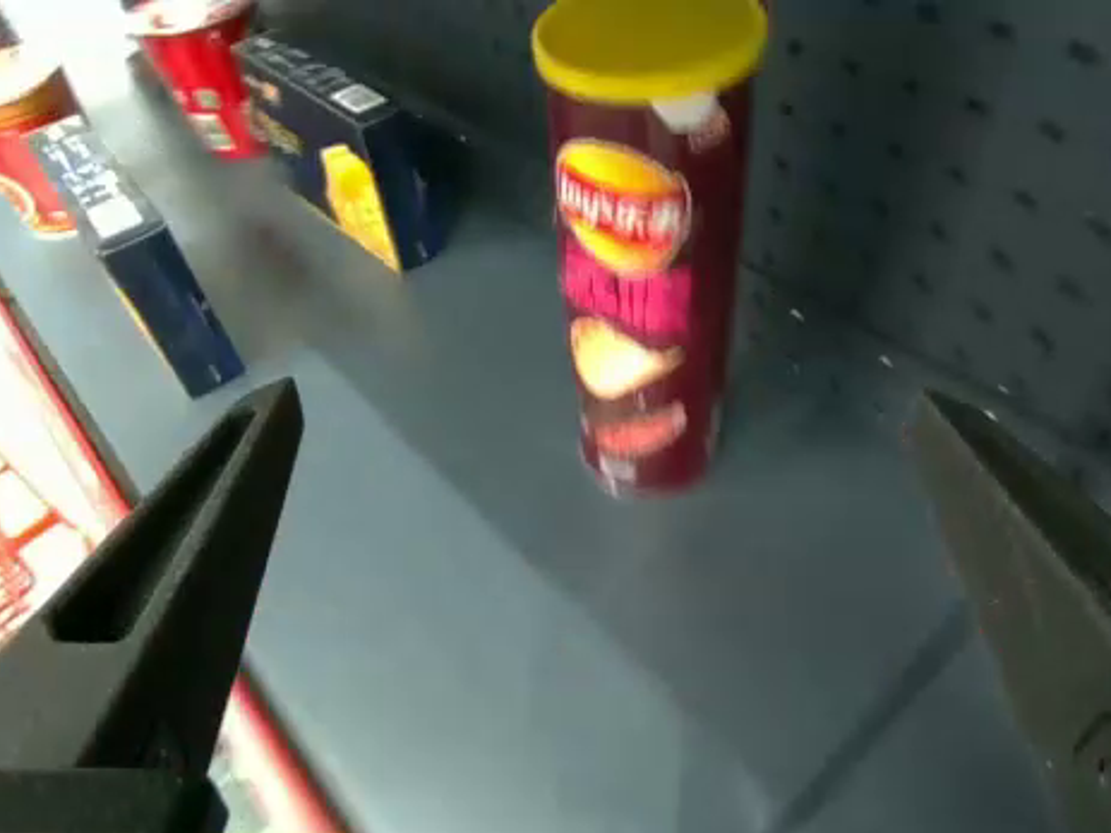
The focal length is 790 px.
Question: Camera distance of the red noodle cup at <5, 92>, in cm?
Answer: roughly 50.4 cm

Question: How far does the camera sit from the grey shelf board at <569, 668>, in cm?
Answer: roughly 33.8 cm

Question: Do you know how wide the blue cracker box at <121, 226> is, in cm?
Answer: roughly 3.3 cm

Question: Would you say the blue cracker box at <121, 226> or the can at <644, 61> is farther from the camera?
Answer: the blue cracker box

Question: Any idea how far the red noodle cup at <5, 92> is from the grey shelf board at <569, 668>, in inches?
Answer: roughly 20.2 in

